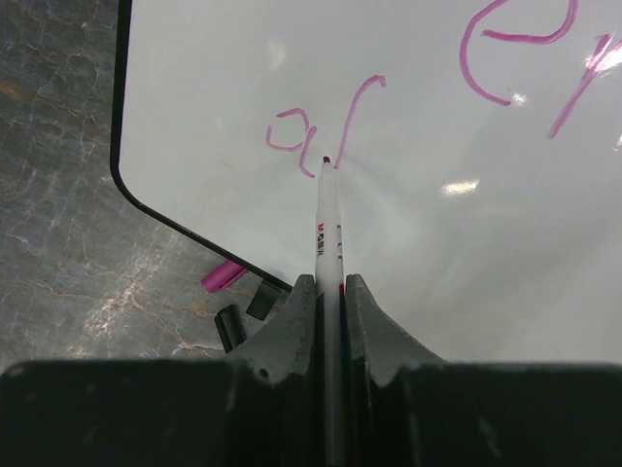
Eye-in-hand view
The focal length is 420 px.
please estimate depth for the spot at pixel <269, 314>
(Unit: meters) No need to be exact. It's roughly 0.29 m from the lens.
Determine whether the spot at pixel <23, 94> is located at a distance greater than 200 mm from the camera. yes
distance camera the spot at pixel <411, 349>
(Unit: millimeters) Roughly 82 mm from the viewpoint.
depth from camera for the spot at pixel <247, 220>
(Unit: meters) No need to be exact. 0.25 m.
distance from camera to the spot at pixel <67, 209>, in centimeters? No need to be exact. Its depth is about 29 cm.
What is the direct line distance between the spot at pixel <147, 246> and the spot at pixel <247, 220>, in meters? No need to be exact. Just about 0.09 m.
